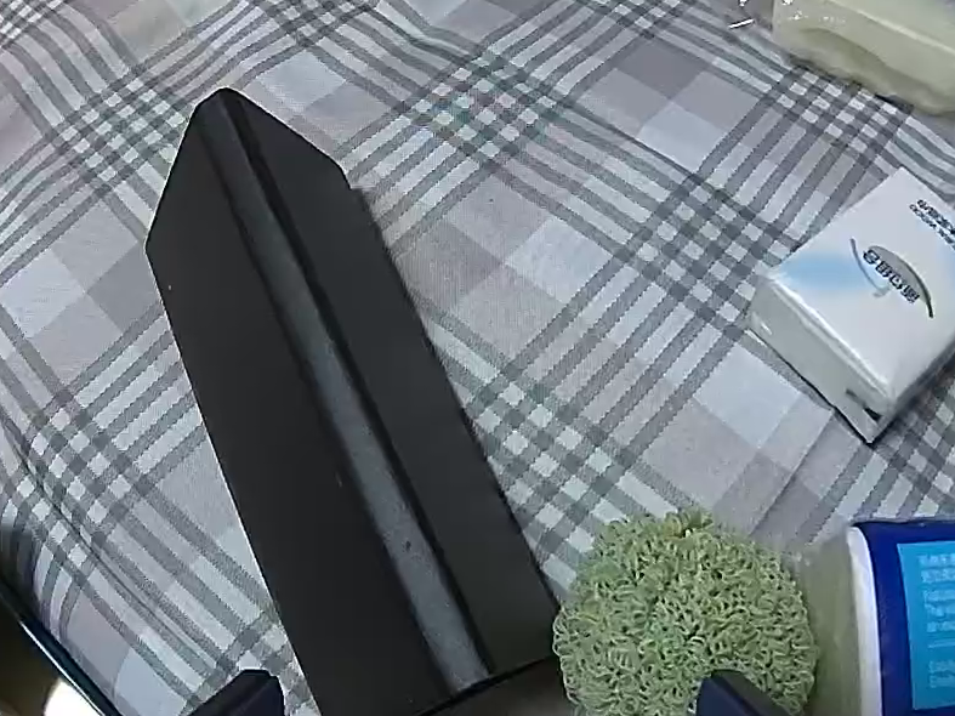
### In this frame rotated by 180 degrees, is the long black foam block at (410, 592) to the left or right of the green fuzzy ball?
Right

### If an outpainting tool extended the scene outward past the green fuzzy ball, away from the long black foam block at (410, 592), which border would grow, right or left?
Right

